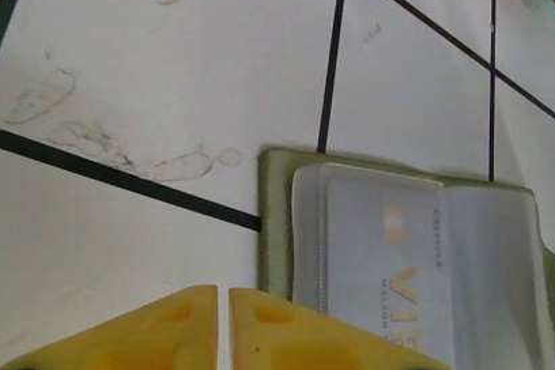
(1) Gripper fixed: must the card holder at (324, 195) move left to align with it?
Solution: yes
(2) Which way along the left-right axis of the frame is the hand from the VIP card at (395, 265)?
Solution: left
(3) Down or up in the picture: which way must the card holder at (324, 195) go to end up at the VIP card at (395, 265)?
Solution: down
